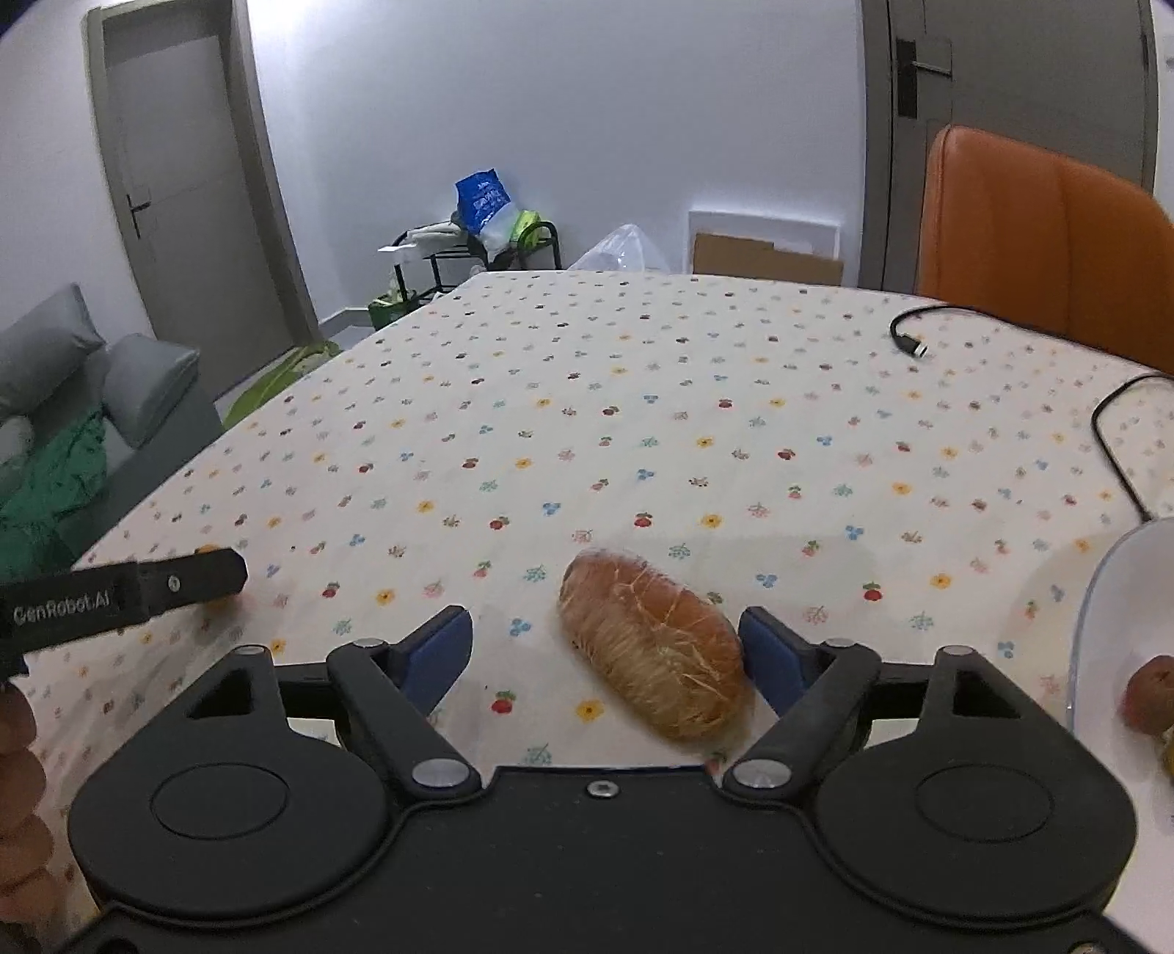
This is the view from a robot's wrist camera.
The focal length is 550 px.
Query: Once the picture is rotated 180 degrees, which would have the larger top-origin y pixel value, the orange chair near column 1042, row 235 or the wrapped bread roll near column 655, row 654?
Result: the orange chair
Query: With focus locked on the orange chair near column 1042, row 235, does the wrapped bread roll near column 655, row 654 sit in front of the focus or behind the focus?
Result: in front of the focus
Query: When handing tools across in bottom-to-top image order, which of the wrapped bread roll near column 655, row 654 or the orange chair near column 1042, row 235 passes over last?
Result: the orange chair
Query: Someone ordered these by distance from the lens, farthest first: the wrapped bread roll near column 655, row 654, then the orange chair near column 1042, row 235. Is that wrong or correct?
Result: wrong
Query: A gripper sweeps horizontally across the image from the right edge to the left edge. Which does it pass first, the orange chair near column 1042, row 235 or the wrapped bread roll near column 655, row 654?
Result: the orange chair
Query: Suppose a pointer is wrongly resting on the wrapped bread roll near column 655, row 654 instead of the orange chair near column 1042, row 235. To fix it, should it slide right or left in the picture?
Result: right
